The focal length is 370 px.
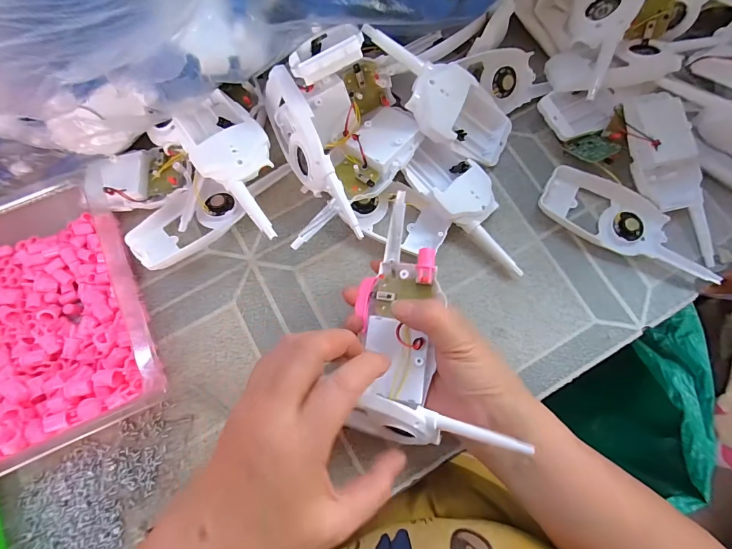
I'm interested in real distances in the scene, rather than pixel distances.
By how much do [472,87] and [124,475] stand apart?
445 mm

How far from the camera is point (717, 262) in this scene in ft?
1.117

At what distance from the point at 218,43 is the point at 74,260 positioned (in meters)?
0.228

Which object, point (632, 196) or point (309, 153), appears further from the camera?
point (632, 196)

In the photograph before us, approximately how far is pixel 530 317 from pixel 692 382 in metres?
0.473

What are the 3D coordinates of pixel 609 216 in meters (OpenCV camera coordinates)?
(0.227, -0.054, 0.342)

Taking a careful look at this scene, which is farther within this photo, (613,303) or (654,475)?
(654,475)

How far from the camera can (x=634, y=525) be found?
248 mm

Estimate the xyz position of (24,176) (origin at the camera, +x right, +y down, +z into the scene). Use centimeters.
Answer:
(-30.8, -8.8, 32.9)

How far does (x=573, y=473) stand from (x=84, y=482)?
37.6 centimetres

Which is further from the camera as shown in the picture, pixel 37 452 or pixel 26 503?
pixel 26 503

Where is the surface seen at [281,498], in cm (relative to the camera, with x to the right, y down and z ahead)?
(-4.4, 11.5, 18.8)

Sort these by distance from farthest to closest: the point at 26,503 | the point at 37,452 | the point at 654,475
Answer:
the point at 654,475 → the point at 26,503 → the point at 37,452

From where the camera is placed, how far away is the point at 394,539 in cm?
27.1

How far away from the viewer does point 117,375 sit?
28.1 cm

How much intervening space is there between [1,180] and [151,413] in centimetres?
25.4

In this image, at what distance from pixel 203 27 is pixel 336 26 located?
10.2 centimetres

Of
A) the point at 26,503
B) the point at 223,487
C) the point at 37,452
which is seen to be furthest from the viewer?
the point at 26,503

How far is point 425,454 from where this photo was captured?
1.003 feet

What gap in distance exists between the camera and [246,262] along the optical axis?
0.346m

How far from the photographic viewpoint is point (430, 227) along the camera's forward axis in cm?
34.5

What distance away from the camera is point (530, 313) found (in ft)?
1.088

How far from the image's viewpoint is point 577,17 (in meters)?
0.352
